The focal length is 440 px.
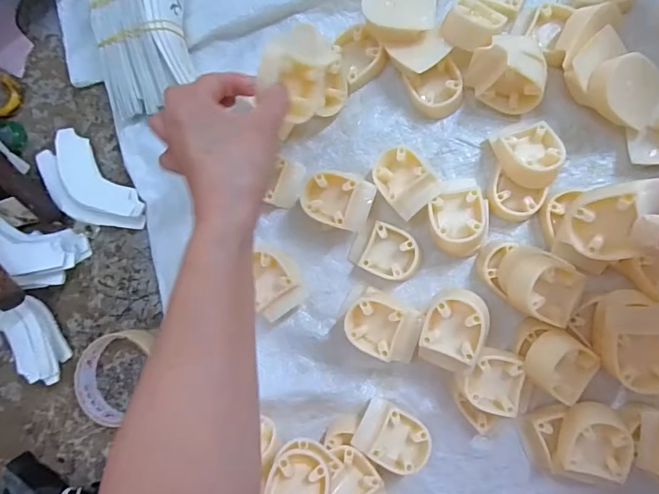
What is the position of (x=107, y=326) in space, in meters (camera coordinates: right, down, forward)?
(-0.220, 0.078, 0.462)

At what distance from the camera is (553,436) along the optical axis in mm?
365

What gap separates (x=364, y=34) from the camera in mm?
398

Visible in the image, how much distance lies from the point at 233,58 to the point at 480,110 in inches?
9.81

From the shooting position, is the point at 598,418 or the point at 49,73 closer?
the point at 598,418

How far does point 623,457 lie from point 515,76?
314 mm

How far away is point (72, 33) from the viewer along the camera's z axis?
0.469 metres

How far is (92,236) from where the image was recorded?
1.516ft

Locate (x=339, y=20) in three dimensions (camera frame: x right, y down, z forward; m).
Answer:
(0.010, -0.224, 0.422)

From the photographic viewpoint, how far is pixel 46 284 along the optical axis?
0.459m

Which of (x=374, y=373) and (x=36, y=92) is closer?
(x=374, y=373)

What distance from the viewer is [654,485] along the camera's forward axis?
0.362m

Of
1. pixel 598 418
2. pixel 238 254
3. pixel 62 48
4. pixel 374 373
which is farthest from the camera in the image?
pixel 62 48

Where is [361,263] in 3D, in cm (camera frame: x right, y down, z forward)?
(3.0, 1.4, 39.9)

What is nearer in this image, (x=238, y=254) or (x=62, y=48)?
(x=238, y=254)

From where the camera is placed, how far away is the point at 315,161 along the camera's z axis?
1.383ft

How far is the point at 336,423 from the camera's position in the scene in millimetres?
414

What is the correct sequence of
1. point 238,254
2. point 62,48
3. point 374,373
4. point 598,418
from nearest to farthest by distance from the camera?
point 238,254
point 598,418
point 374,373
point 62,48

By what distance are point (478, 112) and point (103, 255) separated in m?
0.395

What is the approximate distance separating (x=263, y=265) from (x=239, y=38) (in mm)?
229

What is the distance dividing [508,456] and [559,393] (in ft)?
0.278

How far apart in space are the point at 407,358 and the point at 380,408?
0.053 m

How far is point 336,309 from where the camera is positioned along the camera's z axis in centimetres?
41.9
